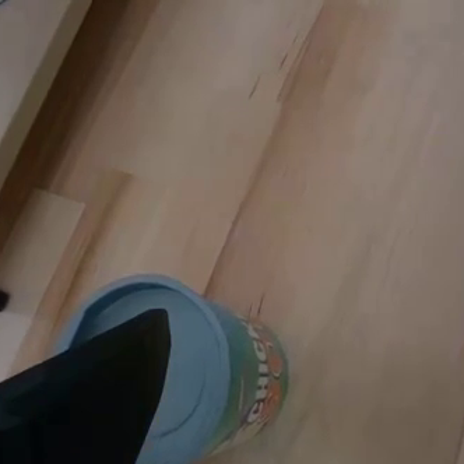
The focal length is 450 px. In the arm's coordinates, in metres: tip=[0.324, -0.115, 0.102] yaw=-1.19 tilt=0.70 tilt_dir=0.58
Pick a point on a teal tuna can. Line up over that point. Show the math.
Teal tuna can: at (227, 375)
Going straight down, the gripper lands at: (357, 374)
Error right in the image ≈ -0.036 m
Error up in the image ≈ -0.006 m
Image right, in the arm's axes = (cos(yaw), sin(yaw)) = (cos(-1.19), sin(-1.19)) = (0.372, -0.928)
Image up, in the arm's axes = (-sin(yaw), cos(yaw)) = (0.928, 0.372)
Move = error right × image right + error up × image up = -0.036 × (0.372, -0.928) + (-0.006) × (0.928, 0.372) = (-0.019, 0.031) m
Goal = tip + move = (0.324, -0.115) + (-0.019, 0.031) = (0.305, -0.084) m
Distance to move = √((-0.019)² + 0.031²) = 0.036 m
Lined up before moving (within 0.02 m)? 0.036 ≥ 0.02, so no
